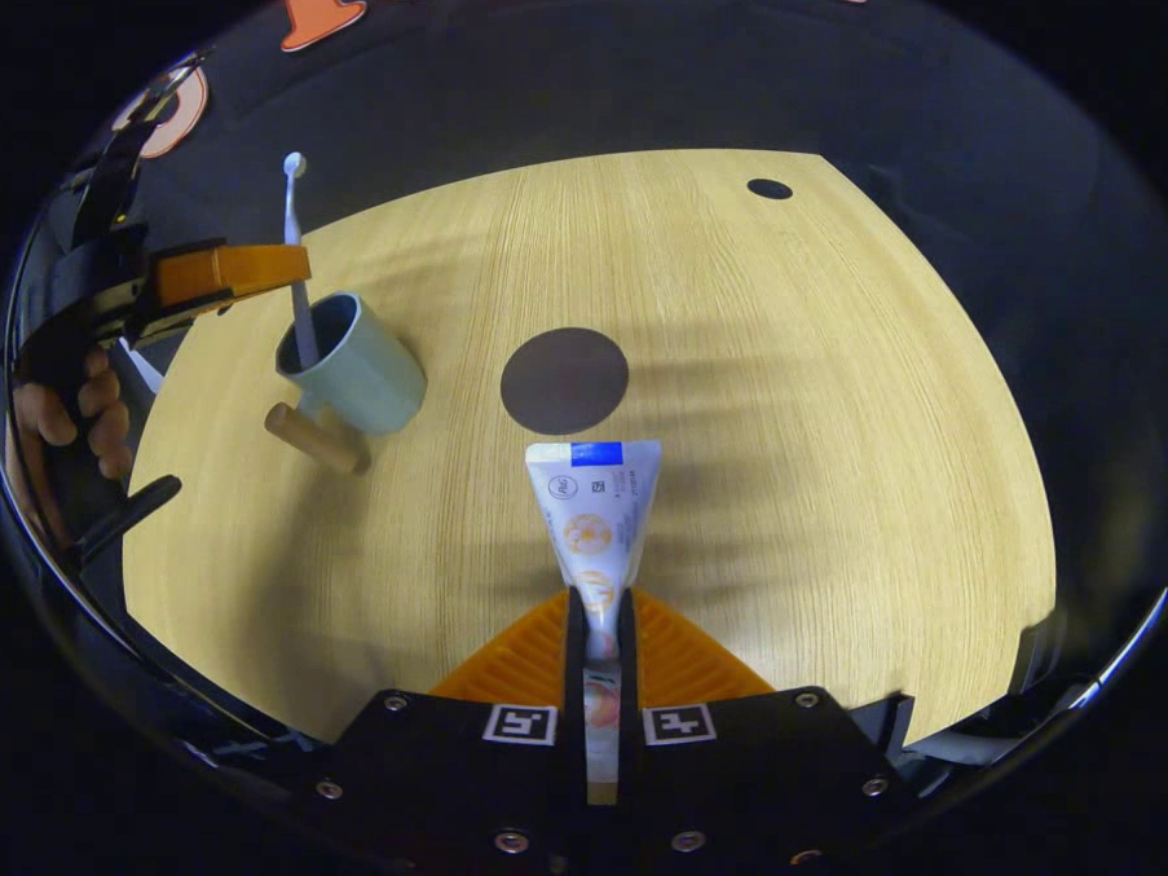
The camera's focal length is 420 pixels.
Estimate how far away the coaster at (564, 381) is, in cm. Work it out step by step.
True size ≈ 9.2 cm
Edge pixels: (507, 410), (623, 352)
Size in the image = √((623 − 507)² + (410 − 352)²) = 130 px
Depth = focal length × true size ÷ size in the image = 420 × 9.2 ÷ 130 = 29.7 cm
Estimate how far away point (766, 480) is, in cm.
22.9
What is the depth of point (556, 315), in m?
0.316
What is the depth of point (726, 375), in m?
0.267
